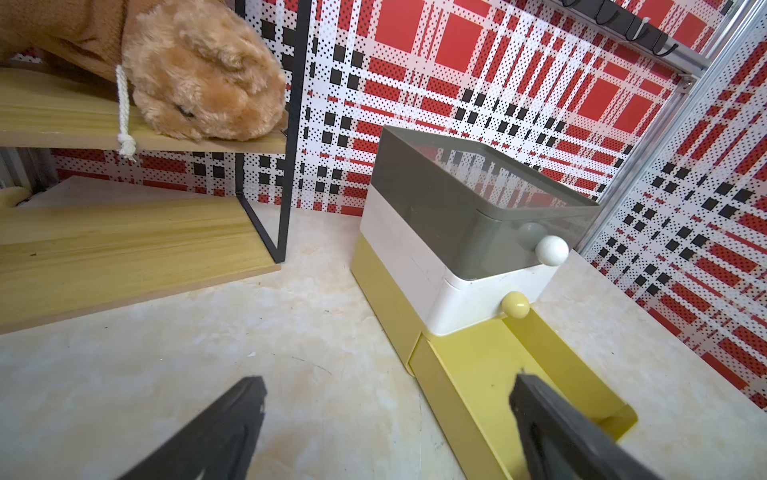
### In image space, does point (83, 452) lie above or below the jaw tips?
below

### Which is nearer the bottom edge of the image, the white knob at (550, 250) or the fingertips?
the fingertips

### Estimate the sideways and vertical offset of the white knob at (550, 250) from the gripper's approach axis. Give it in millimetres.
right: 155 mm / down: 38 mm

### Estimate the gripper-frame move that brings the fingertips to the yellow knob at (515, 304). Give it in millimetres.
right: 139 mm / down: 106 mm / forward: 169 mm

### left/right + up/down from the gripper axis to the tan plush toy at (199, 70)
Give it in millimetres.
left: 142 mm / up: 102 mm

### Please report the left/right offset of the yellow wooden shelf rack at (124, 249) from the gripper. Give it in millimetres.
left: 329 mm

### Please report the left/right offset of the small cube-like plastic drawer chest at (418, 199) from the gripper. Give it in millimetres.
right: 32 mm

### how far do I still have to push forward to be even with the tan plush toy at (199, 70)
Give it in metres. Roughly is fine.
0.17 m

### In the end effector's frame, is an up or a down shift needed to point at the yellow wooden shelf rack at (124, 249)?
down

